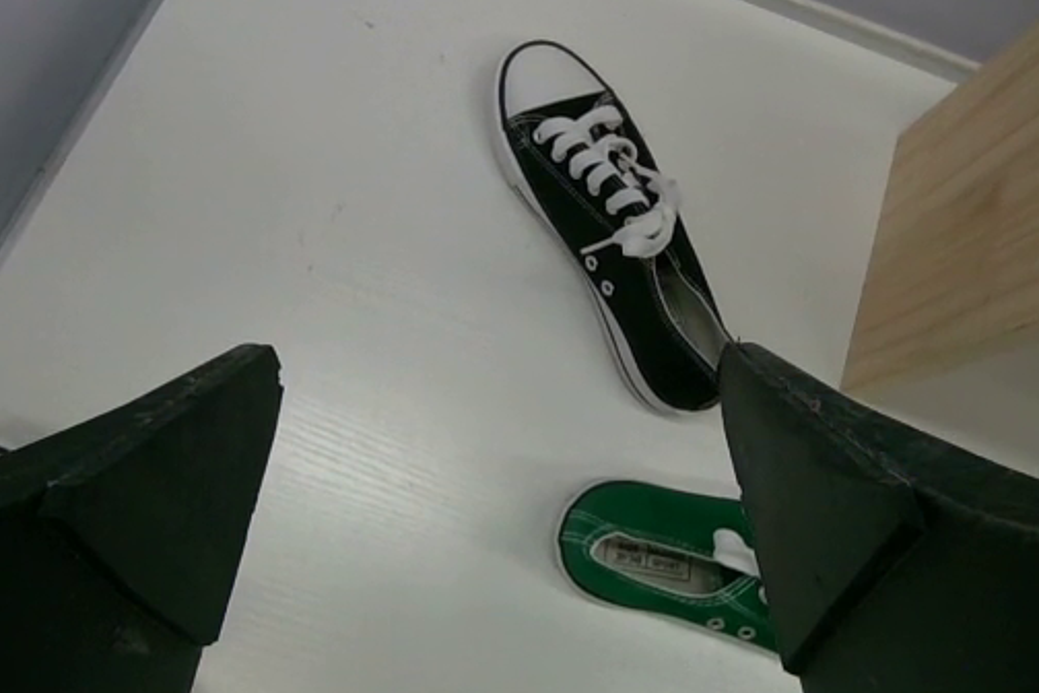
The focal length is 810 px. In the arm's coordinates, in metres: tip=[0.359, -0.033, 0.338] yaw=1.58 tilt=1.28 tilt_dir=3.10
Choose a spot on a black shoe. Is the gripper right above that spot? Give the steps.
Black shoe: at (611, 248)
Spot straight below the gripper: (427, 516)
Gap right in the image ≈ 0.093 m
Gap up in the image ≈ 0.139 m
Image right, in the arm's axes = (cos(yaw), sin(yaw)) = (cos(1.58), sin(1.58)) = (-0.009, 1.000)
Image up, in the arm's axes = (-sin(yaw), cos(yaw)) = (-1.000, -0.009)
Move = gap right * image right + gap up * image up = 0.093 * (-0.009, 1.000) + 0.139 * (-1.000, -0.009) = (-0.140, 0.092) m
Goal = tip + move = (0.359, -0.033) + (-0.140, 0.092) = (0.219, 0.059) m
Distance to move = sqrt((-0.140)^2 + 0.092^2) = 0.168 m
Lined up (within 0.02 m)? 0.168 >= 0.02, so no
